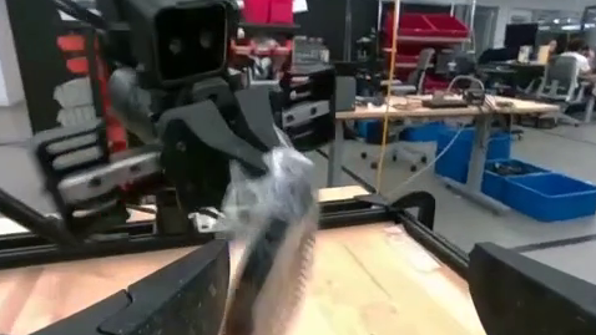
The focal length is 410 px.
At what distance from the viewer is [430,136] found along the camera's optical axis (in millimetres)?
3951

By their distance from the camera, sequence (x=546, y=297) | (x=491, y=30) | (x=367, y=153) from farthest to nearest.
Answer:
(x=491, y=30) → (x=367, y=153) → (x=546, y=297)

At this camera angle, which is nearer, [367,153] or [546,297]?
[546,297]

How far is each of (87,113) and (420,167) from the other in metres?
2.682

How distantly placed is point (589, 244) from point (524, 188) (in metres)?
0.537

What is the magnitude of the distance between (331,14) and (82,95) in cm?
325.8

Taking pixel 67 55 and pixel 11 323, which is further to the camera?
pixel 67 55

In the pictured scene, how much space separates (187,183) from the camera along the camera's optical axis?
0.686 ft

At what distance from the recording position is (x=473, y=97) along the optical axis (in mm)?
2726

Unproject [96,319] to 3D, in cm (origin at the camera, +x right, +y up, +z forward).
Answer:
(-3.1, -2.4, 6.2)

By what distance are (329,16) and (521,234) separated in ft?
11.037

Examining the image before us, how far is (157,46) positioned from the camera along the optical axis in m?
0.215

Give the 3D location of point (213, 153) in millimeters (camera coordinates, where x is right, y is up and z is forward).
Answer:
(-41, 6, 196)

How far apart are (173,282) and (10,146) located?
464.1 centimetres

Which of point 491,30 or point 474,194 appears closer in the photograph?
point 474,194

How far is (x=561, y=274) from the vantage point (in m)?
0.078

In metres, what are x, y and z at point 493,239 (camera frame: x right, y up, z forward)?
(1.214, -0.451, 2.441)

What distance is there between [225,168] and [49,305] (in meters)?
0.396

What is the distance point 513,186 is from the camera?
2.835m

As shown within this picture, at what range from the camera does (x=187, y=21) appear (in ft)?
0.710

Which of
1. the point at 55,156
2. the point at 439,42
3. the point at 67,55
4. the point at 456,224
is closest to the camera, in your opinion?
the point at 55,156

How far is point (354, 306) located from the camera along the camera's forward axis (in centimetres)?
46.2

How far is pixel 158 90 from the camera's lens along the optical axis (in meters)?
0.231
